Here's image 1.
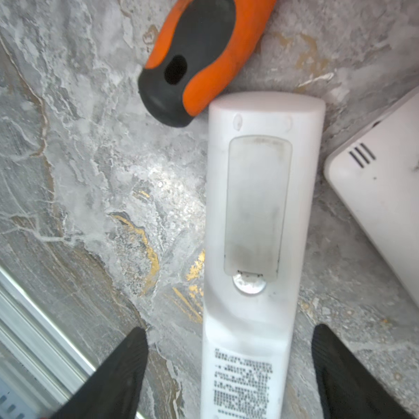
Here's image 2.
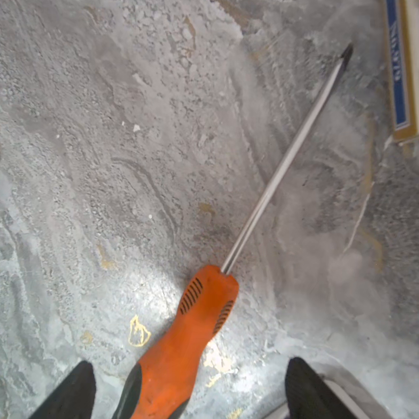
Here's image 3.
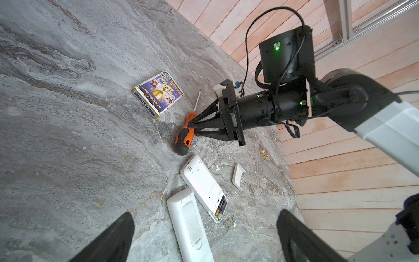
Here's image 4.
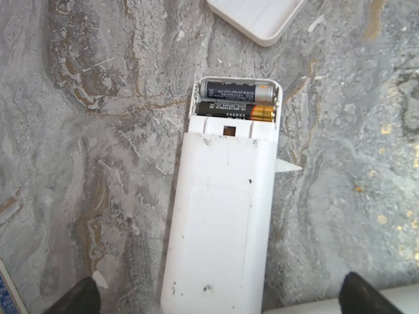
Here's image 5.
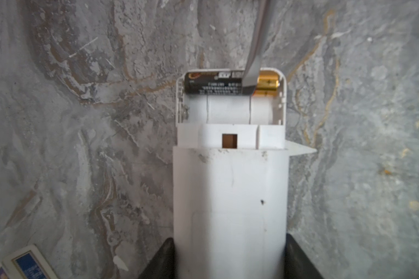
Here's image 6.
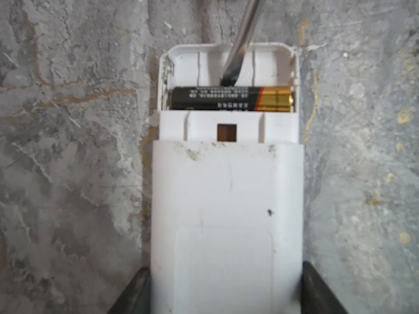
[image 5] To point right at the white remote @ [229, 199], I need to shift 0 inches right and 1 inch up.
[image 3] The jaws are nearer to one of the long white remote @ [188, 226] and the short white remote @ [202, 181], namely the long white remote.
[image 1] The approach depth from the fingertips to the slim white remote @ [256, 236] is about 1 inch.
